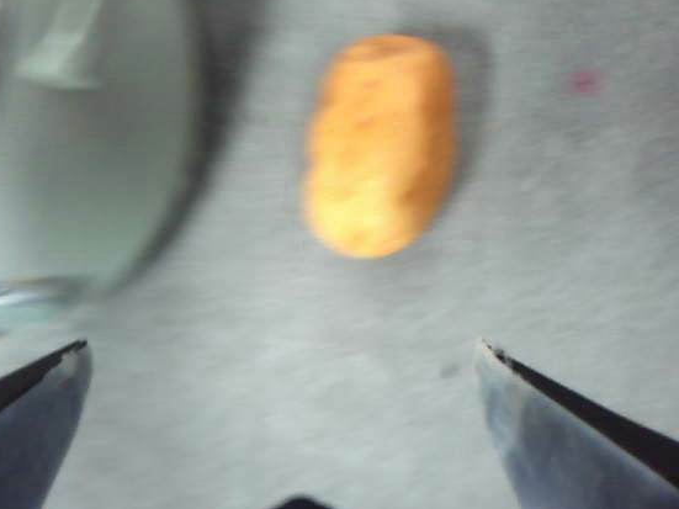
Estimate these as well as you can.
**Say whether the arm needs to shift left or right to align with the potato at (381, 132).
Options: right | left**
right

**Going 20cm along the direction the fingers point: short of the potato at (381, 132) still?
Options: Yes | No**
No

